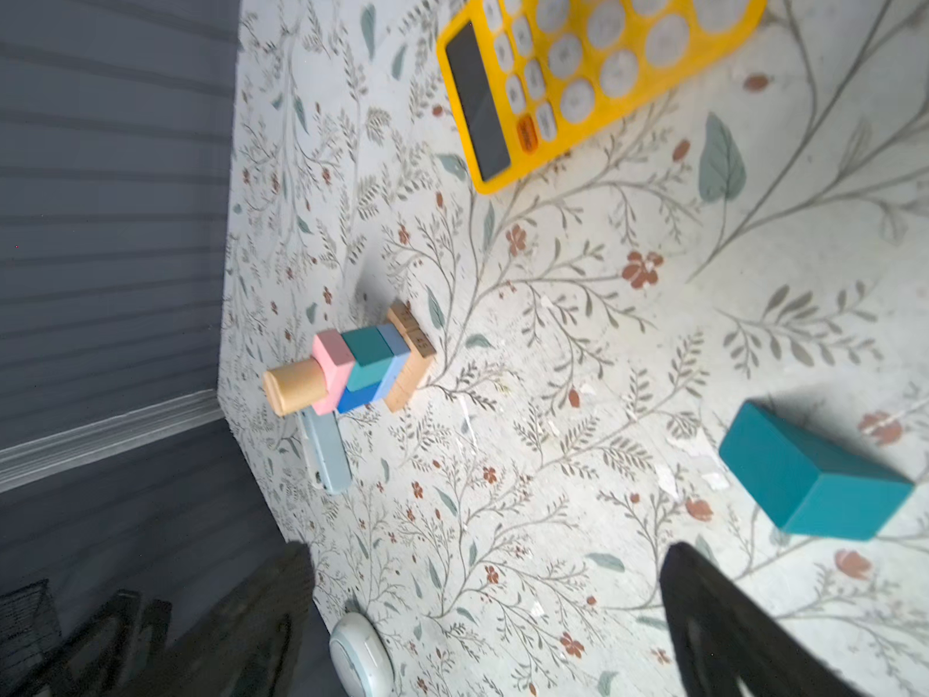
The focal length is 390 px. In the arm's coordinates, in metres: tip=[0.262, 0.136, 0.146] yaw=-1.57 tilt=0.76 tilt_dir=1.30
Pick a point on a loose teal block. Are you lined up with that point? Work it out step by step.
Loose teal block: pixel (813, 482)
Spot straight below the gripper: (670, 388)
Error right in the picture ≈ 0.058 m
Error up in the picture ≈ -0.008 m
Picture right, in the arm's axes = (cos(yaw), sin(yaw)) = (cos(-1.57), sin(-1.57)) = (0.001, -1.000)
Picture up, in the arm's axes = (-sin(yaw), cos(yaw)) = (1.000, 0.001)
Move = error right * picture right + error up * picture up = 0.058 * (0.001, -1.000) + (-0.008) * (1.000, 0.001) = (-0.008, -0.058) m
Target = tip + move = (0.262, 0.136) + (-0.008, -0.058) = (0.254, 0.078) m
Length of the move = sqrt((-0.008)^2 + (-0.058)^2) = 0.059 m
Lined up (within 0.02 m)? 0.059 >= 0.02, so no
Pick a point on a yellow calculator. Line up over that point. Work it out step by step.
Yellow calculator: pixel (558, 79)
Spot straight below the gripper: (670, 388)
Error right in the picture ≈ -0.059 m
Error up in the picture ≈ 0.133 m
Picture right, in the arm's axes = (cos(yaw), sin(yaw)) = (cos(-1.57), sin(-1.57)) = (0.001, -1.000)
Picture up, in the arm's axes = (-sin(yaw), cos(yaw)) = (1.000, 0.001)
Move = error right * picture right + error up * picture up = -0.059 * (0.001, -1.000) + 0.133 * (1.000, 0.001) = (0.133, 0.059) m
Target = tip + move = (0.262, 0.136) + (0.133, 0.059) = (0.395, 0.195) m
Length of the move = sqrt(0.133^2 + 0.059^2) = 0.145 m
Lined up already (within 0.02 m)? 0.145 >= 0.02, so no
